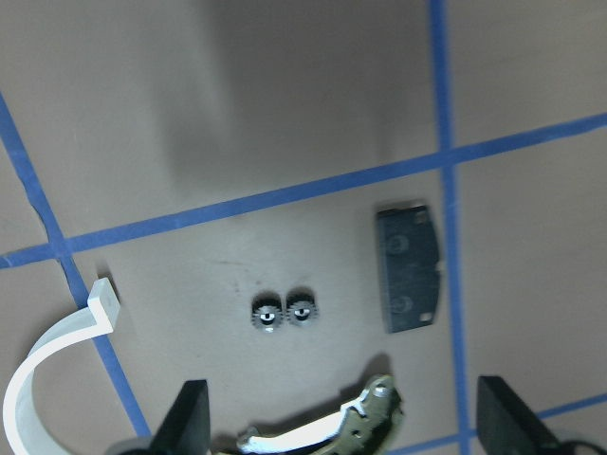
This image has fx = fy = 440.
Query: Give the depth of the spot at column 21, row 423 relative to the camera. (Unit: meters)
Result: About 0.287 m.
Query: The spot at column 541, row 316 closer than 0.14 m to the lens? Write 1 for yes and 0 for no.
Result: 0
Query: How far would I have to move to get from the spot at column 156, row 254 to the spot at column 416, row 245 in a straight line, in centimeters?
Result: Looks like 16.5 cm.
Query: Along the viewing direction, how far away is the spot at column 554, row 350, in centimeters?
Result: 34.4 cm, roughly.
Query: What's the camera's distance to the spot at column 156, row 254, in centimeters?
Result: It's about 27.3 cm away.
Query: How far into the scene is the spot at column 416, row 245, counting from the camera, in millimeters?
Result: Roughly 284 mm from the viewpoint.
